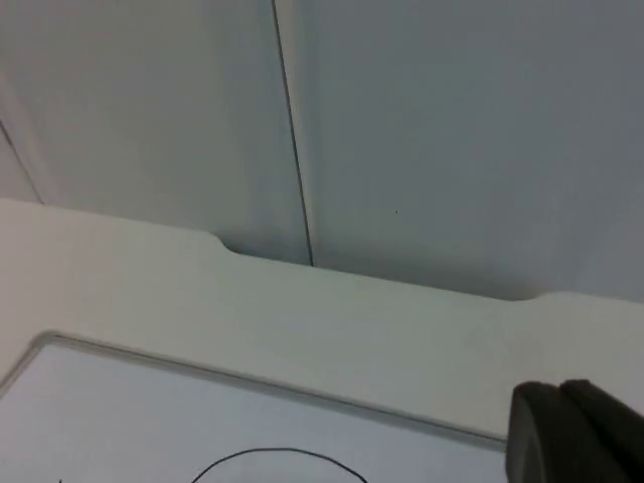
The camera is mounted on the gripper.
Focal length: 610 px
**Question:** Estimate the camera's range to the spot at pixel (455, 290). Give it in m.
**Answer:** about 0.721 m

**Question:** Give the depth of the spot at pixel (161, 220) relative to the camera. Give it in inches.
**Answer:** about 31.9 in

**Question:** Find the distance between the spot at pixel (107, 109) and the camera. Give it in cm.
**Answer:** about 69.5 cm

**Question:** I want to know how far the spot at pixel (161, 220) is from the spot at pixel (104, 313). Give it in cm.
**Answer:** about 16.3 cm

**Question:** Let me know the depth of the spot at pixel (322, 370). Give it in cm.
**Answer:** about 61.1 cm

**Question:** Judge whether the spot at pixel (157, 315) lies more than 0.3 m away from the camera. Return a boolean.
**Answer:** true

